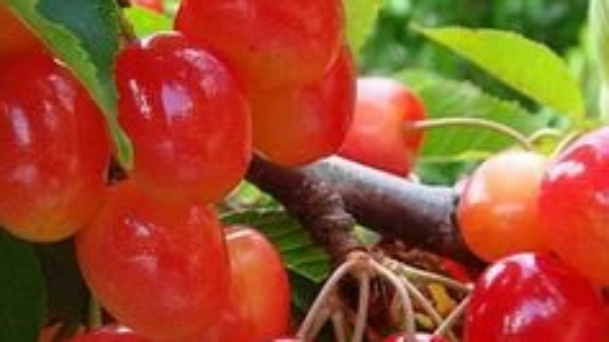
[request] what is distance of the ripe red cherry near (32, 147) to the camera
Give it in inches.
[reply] 11.5 in.
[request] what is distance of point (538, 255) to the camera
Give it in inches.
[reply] 13.8 in.
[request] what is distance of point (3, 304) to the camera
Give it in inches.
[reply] 12.9 in.
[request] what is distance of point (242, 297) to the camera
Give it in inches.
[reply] 13.2 in.
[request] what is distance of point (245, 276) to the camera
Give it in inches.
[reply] 13.2 in.
